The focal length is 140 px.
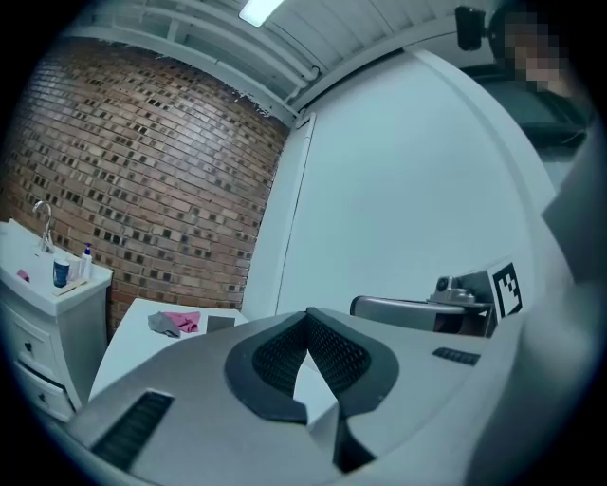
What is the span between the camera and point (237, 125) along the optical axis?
2.959 feet

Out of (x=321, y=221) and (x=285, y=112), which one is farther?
(x=285, y=112)

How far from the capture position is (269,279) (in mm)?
774

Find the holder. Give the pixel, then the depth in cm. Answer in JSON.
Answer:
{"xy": [220, 324], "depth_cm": 34.9}

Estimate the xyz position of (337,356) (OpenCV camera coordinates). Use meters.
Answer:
(0.019, 0.067, 0.070)

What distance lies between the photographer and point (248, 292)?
90.7 cm

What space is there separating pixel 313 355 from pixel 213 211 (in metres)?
0.988

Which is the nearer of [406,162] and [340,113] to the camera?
[406,162]

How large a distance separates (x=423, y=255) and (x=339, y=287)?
0.282 meters

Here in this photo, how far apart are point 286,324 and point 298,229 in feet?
2.122

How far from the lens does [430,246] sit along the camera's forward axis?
1.037ft

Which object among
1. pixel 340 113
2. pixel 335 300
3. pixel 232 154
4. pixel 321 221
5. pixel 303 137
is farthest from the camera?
pixel 303 137

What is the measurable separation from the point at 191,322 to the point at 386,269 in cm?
74.8

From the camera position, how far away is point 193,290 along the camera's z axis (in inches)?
28.32

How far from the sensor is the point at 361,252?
45.8 centimetres

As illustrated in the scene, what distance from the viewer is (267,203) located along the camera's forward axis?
1077 millimetres

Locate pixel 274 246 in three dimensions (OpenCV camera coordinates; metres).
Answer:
(-0.175, 0.021, 0.835)

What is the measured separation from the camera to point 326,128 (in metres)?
0.834
